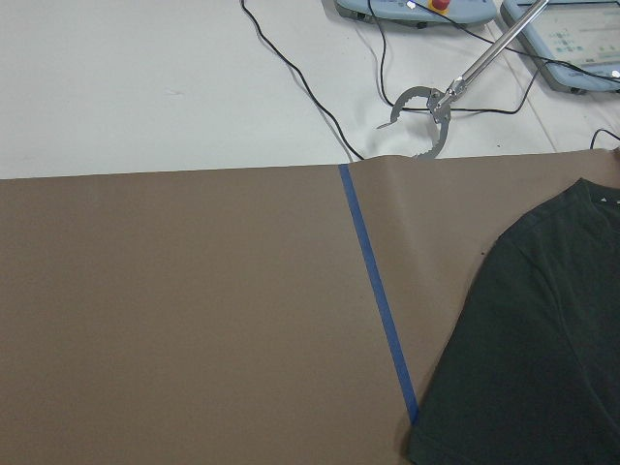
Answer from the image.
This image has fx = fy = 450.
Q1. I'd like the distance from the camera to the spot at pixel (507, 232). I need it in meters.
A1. 0.461 meters

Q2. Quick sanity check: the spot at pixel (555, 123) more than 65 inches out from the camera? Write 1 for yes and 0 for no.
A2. 0

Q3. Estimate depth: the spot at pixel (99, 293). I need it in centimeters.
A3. 35.4 centimeters

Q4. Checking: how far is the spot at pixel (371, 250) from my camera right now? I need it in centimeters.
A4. 42.3 centimeters

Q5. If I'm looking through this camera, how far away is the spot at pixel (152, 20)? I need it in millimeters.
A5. 653 millimeters

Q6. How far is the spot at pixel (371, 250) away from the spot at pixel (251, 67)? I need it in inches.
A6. 14.7 inches

